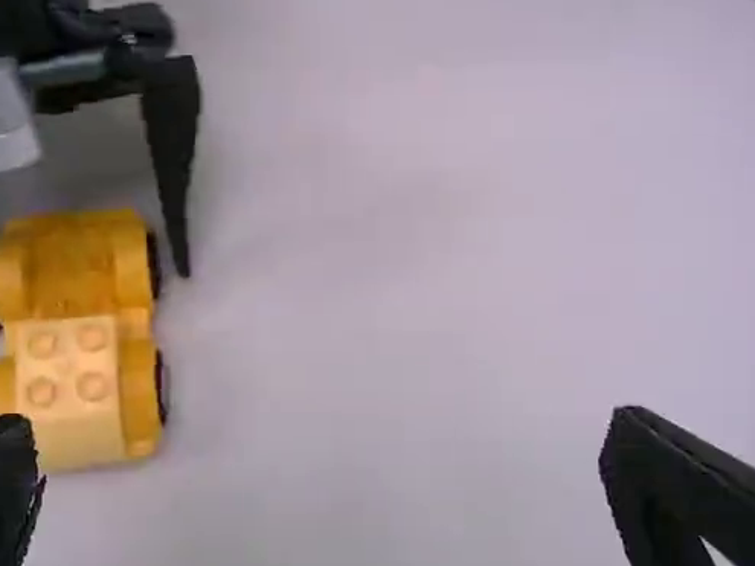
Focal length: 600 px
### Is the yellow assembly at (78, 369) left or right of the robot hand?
left

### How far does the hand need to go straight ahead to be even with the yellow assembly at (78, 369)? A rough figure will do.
8 cm

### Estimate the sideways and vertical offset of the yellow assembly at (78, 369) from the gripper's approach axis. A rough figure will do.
8 cm left, 5 cm down

